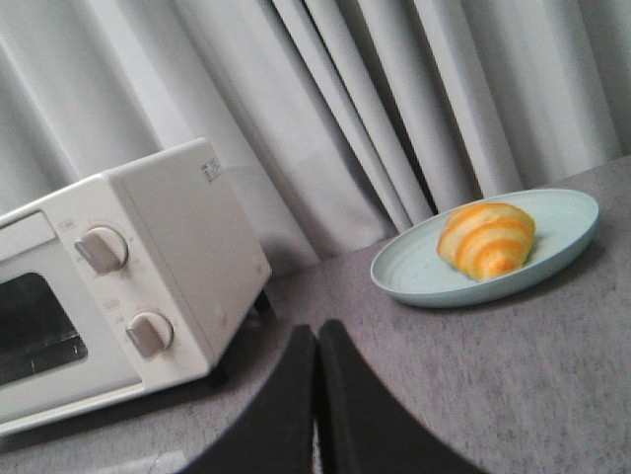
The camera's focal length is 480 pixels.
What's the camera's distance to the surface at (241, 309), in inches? I'd estimate 18.6 inches.
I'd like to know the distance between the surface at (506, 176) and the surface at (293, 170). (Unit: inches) About 10.8 inches.
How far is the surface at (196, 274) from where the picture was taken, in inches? 16.5 inches.
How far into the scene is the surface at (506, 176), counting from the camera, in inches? 23.6 inches or so.
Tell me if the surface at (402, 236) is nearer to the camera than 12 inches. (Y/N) N
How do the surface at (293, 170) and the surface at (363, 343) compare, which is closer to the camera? It's the surface at (363, 343).
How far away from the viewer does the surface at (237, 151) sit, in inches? Its depth is about 24.7 inches.
